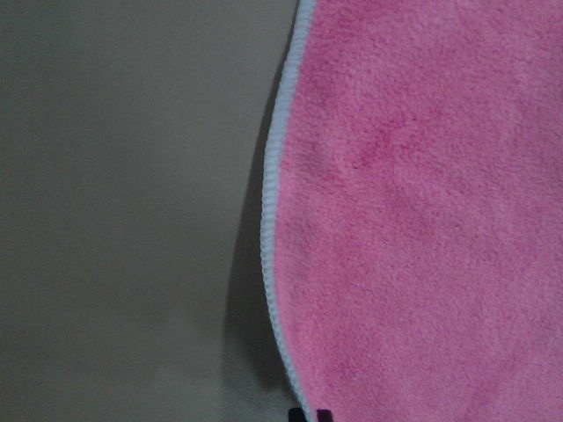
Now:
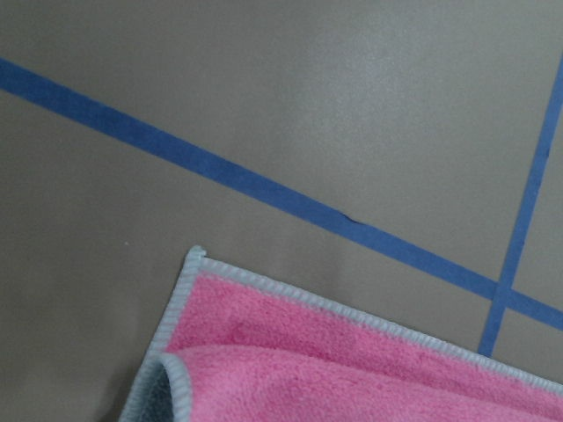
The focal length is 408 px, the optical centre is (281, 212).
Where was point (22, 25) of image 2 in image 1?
out of view
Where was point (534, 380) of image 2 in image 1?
out of view
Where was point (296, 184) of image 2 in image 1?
out of view
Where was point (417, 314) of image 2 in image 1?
out of view
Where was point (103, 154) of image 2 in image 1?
out of view
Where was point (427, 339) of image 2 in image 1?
out of view
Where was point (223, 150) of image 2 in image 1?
out of view
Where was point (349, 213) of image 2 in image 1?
out of view
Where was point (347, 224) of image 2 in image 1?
out of view
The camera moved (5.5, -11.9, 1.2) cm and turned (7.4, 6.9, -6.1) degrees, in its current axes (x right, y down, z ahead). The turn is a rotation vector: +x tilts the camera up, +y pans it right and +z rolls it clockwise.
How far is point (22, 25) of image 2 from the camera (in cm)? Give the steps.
Match in image 1: out of view, so can't triangulate
Depth by eye ~ 14.5 cm
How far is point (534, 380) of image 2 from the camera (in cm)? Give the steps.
Match in image 1: out of view, so can't triangulate
Depth by eye ~ 22.1 cm
